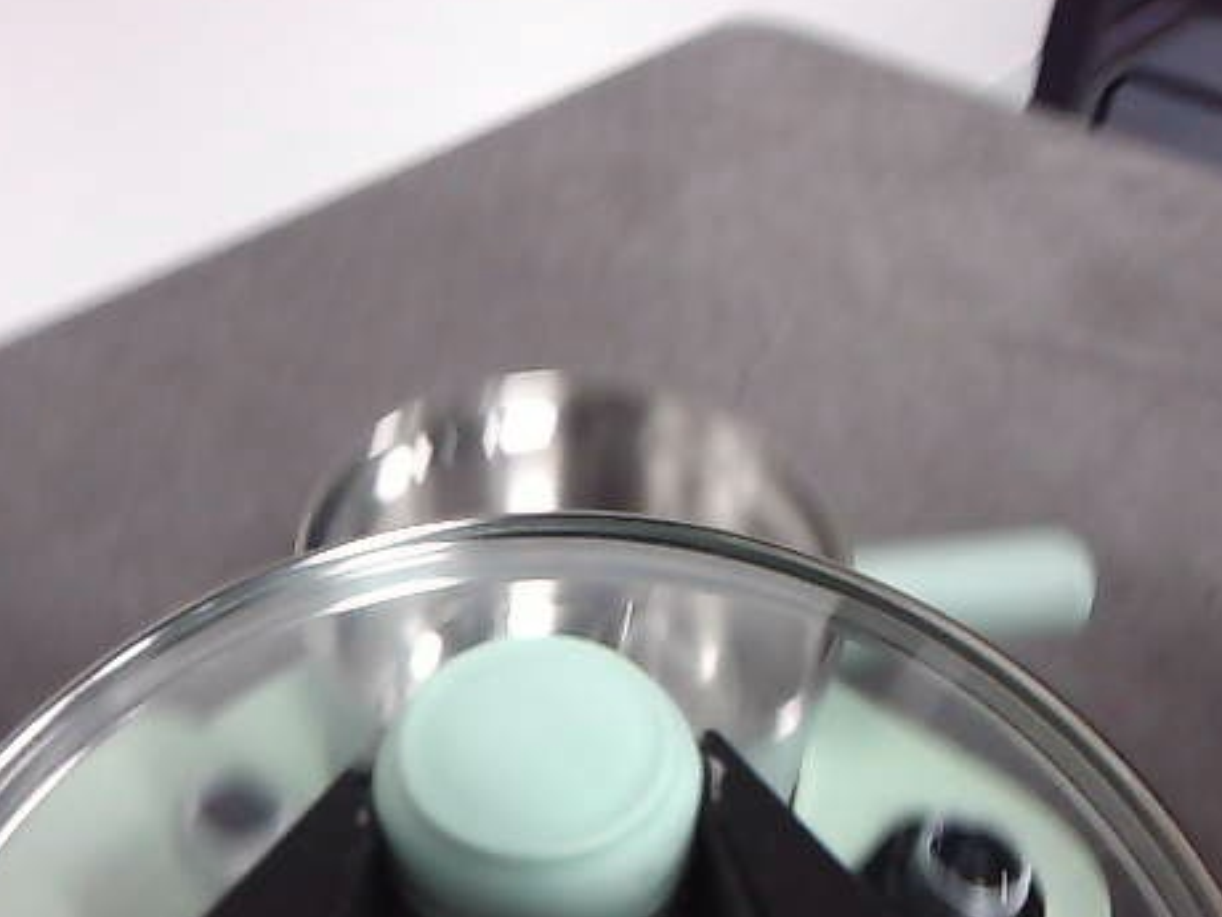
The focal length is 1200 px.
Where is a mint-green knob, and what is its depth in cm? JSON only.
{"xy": [535, 777], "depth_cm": 10.8}
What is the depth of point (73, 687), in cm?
17.1
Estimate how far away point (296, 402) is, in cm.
60.6
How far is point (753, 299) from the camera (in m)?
0.680
